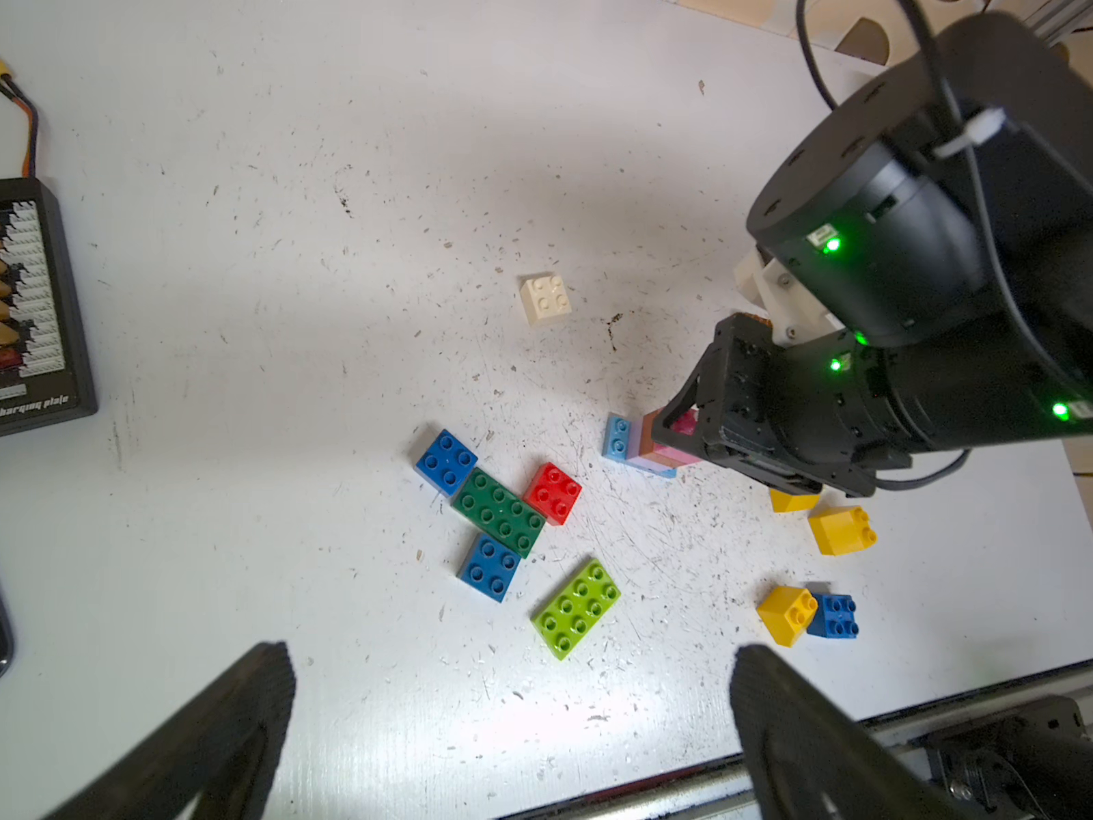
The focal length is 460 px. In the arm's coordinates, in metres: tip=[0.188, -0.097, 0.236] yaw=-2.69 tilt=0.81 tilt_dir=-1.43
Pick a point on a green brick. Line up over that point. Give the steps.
Green brick: at (489, 505)
Going straight down, the gripper lands at: (409, 591)
Gap right in the image ≈ 0.051 m
Gap up in the image ≈ 0.053 m
Image right, in the arm's axes = (cos(yaw), sin(yaw)) = (cos(-2.69), sin(-2.69)) = (-0.900, -0.436)
Image up, in the arm's axes = (-sin(yaw), cos(yaw)) = (0.436, -0.900)
Move = gap right · image right + gap up · image up = 0.051 · (-0.900, -0.436) + 0.053 · (0.436, -0.900) = (-0.023, -0.070) m
New position = tip + move = (0.188, -0.097) + (-0.023, -0.070) = (0.165, -0.167) m
Length of the move = √((-0.023)² + (-0.070)²) = 0.074 m
Lined up to begin with (within 0.02 m)? 0.074 ≥ 0.02, so no
